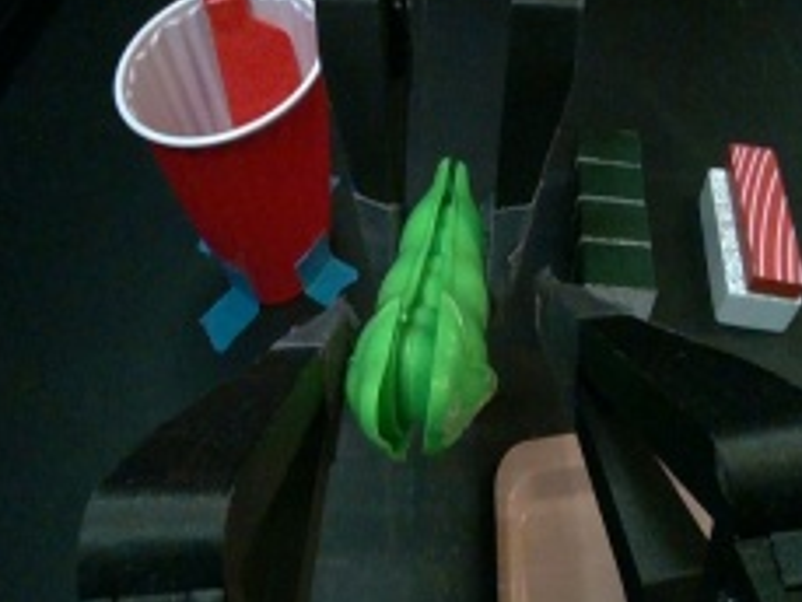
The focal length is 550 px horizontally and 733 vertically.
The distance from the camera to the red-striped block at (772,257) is 33.4 cm.
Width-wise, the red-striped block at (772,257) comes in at 3.2 cm.
